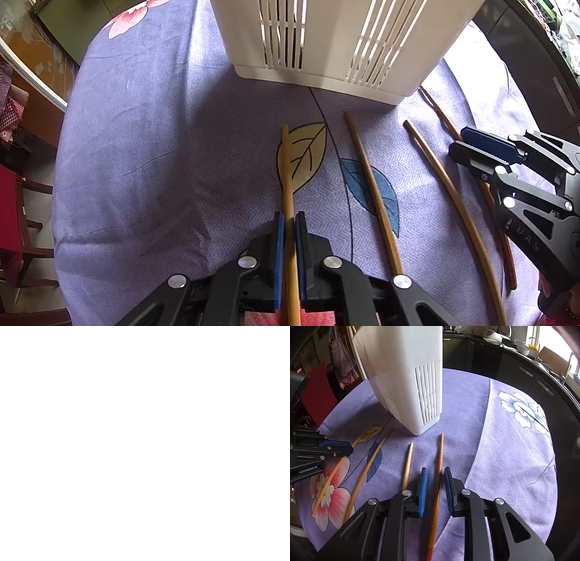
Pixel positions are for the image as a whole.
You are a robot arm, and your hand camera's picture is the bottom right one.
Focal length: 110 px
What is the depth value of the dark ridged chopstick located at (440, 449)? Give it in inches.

5.6 inches

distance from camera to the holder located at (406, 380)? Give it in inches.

3.2 inches

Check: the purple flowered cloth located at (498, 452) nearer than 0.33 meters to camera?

Yep

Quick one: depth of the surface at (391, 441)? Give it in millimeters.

156 millimeters

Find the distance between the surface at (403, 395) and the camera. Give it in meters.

0.096 meters

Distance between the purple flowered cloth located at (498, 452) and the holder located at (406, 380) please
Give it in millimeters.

143 millimeters

